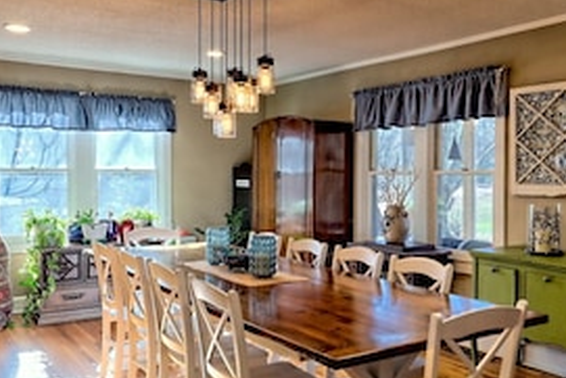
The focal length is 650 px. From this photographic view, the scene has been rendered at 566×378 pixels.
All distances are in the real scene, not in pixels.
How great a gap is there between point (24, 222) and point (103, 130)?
45.0 inches

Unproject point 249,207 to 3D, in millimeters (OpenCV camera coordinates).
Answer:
(-341, 212, 7407)

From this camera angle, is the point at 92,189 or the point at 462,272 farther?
the point at 92,189

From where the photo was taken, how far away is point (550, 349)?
4.21 meters

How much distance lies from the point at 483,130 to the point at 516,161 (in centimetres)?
47

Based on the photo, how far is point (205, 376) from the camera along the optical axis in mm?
2891

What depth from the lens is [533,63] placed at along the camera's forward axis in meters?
4.37

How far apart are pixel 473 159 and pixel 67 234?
12.5 ft

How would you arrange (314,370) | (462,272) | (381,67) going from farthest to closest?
(381,67)
(462,272)
(314,370)

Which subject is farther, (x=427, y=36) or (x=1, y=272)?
(x=1, y=272)

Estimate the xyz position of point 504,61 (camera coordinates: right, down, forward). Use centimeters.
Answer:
(162, -93, 459)

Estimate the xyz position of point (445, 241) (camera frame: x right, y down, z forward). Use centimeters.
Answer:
(134, 43, 517)

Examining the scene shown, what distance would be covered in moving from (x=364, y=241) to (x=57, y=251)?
274 centimetres

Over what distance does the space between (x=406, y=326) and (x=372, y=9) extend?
7.67 feet

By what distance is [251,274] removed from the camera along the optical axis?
3.67m

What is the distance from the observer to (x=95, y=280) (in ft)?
20.7

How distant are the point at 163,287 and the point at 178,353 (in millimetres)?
333

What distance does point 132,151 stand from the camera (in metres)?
7.07

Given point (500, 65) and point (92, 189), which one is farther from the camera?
point (92, 189)

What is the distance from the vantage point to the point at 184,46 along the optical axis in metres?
5.47

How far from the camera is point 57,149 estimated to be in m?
6.73

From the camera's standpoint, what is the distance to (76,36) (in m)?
5.28

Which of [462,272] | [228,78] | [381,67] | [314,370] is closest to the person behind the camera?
[228,78]
